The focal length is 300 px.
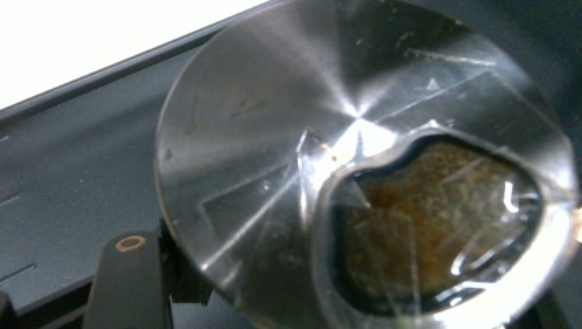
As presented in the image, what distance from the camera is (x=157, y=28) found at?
0.225 metres

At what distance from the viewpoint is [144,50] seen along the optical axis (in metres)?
0.214

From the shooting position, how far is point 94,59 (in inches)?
8.32

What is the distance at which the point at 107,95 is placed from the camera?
19.9 cm

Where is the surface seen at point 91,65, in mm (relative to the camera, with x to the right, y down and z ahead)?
(-141, -70, 209)

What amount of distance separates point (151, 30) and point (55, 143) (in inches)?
4.15

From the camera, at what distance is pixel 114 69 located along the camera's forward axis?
0.676 feet

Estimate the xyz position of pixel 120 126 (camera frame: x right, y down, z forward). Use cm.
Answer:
(-10.8, -2.4, 18.8)

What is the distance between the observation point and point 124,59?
0.210 m

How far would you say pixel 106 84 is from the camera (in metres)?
0.202

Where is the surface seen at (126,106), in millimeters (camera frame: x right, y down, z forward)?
(-107, -38, 195)

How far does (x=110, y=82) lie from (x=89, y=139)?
0.044m

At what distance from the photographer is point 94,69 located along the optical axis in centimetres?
20.7

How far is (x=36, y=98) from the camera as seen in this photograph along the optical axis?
0.195 metres
